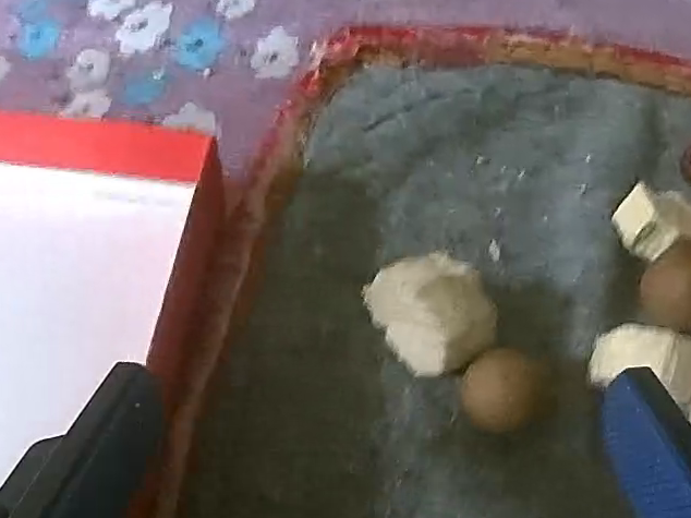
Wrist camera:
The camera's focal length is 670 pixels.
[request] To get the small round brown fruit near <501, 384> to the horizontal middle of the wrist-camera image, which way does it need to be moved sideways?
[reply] Left.
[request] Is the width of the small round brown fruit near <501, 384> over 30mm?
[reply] No.
